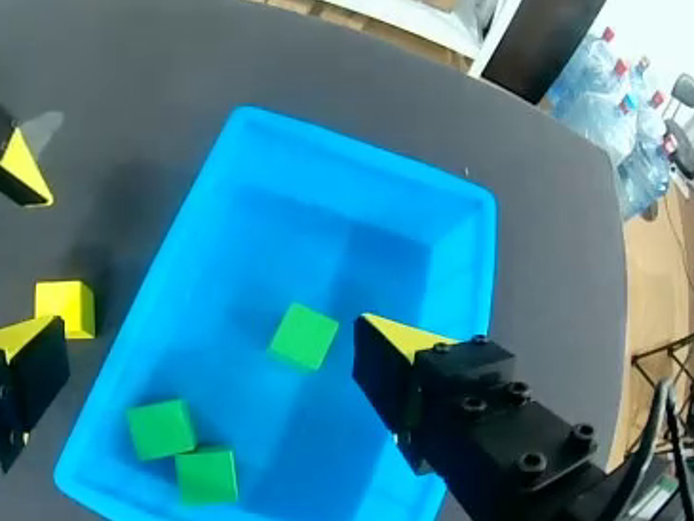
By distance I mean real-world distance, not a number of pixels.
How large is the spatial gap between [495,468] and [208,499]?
0.559 ft

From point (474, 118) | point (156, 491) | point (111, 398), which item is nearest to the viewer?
point (111, 398)

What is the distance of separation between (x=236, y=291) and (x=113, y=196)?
0.373ft

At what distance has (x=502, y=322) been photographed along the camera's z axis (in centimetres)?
29.5

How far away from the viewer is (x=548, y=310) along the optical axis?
31.2 cm

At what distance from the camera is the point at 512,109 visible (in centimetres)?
39.0

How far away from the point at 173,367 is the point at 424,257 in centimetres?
18.0

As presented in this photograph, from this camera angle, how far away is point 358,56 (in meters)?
0.356

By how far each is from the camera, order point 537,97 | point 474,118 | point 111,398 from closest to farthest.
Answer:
point 111,398 → point 474,118 → point 537,97

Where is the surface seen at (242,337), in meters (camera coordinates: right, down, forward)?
(-0.061, 0.048, 0.235)

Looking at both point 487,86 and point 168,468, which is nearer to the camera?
point 168,468

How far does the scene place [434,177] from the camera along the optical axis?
0.763ft

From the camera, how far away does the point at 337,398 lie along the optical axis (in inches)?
9.35

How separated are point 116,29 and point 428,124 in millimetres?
318

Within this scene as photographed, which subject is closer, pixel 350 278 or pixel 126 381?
pixel 126 381

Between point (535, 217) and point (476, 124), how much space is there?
105 mm

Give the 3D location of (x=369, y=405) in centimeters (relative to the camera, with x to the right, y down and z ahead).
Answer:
(1.9, 9.0, 24.1)

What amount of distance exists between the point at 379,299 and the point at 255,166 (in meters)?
0.119

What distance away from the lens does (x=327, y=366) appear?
0.243 meters

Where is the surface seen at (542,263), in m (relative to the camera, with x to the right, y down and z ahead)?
(0.175, 0.011, 0.326)

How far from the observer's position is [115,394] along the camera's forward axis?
0.152 meters

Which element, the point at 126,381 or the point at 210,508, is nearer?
the point at 126,381

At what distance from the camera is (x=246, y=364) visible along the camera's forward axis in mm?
230
